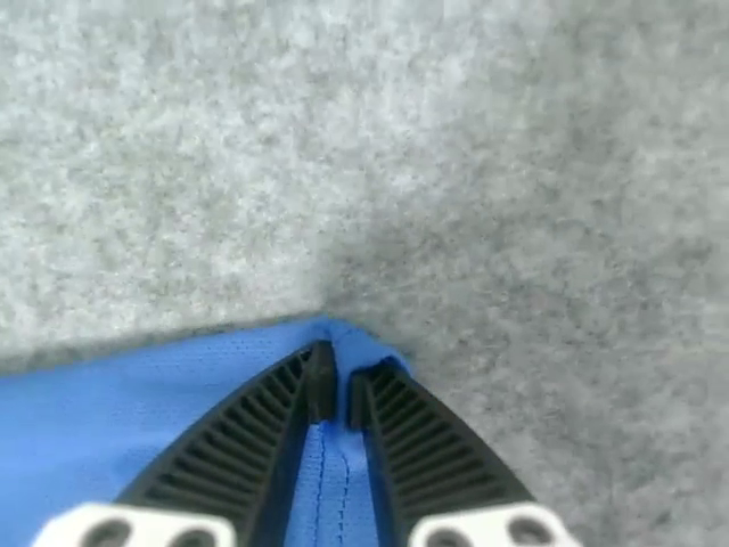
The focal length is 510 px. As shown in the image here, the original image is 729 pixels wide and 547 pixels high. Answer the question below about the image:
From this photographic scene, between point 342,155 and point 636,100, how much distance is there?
6.6cm

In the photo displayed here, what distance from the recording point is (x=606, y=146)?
0.114m

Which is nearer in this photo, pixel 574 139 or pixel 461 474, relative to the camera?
pixel 461 474

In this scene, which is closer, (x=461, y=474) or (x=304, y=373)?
(x=461, y=474)

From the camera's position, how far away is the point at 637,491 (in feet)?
0.373

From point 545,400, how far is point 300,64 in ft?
0.311

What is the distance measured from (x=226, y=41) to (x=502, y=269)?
0.269 ft

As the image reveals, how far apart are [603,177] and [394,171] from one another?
4.6cm

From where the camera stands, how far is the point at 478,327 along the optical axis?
11.8 cm

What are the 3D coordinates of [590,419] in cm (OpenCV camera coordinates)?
(4.8, 3.2, 11.4)

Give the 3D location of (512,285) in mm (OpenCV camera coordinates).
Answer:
(31, 3, 117)

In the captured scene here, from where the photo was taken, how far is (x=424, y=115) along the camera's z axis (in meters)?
0.116

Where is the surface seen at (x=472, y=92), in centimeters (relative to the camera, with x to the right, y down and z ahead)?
(2.2, -4.1, 11.6)

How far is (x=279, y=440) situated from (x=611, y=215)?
0.276 ft

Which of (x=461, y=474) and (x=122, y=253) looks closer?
(x=461, y=474)

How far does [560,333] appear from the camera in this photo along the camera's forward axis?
11.5 cm

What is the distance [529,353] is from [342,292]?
45 millimetres

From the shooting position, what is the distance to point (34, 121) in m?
0.126

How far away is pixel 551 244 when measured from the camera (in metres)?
0.115

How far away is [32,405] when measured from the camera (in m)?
0.120

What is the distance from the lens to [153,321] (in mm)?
129
